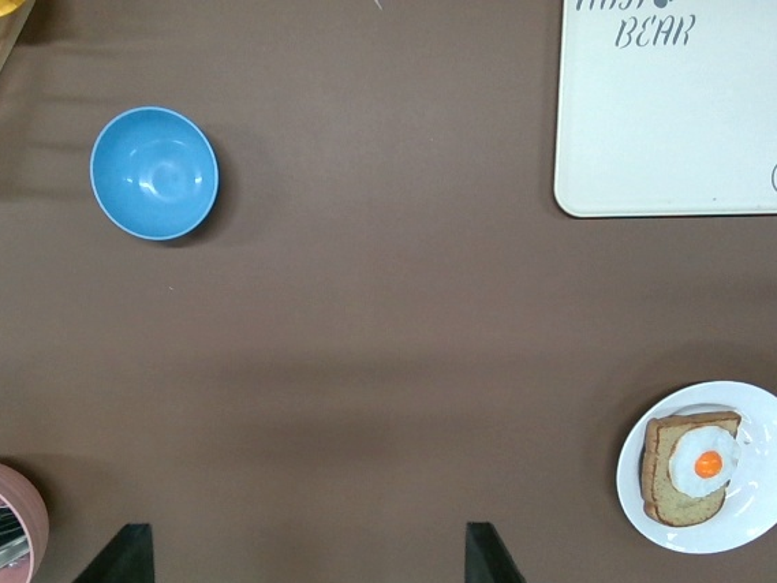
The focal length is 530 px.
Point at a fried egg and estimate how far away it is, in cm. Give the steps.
Position in the image: (705, 456)
Opposite edges: (676, 487), (730, 433)
Size in the image = √((730 − 676)² + (487 − 433)²) = 76 px
Actual size ≈ 8.8 cm
Distance = focal length × actual size / size in the image = 530 × 8.8 / 76 = 61.4 cm
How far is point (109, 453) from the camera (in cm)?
66.1
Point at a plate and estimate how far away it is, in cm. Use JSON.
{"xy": [747, 515], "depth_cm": 64.4}
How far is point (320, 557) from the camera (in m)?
0.685
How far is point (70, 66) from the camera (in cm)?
57.2
